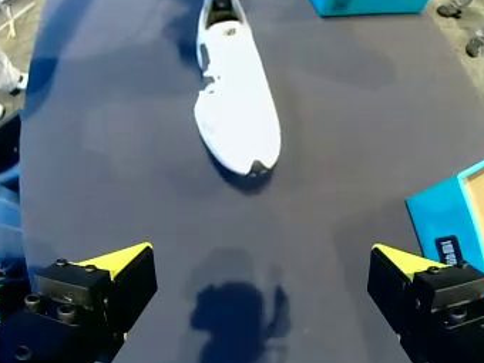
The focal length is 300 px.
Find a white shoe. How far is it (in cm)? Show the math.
Location: (237, 118)
Edges: (201, 91), (263, 74)
Size in pixels = √((263 - 201)² + (91 - 74)²) = 64 px
Actual size ≈ 8.5 cm
Distance from the camera = focal length · actual size / size in pixels = 300 · 8.5 / 64 = 39.8 cm
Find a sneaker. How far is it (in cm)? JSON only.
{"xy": [446, 10], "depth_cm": 184.4}
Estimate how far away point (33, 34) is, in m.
1.452
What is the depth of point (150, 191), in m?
0.426
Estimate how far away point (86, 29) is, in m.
0.535
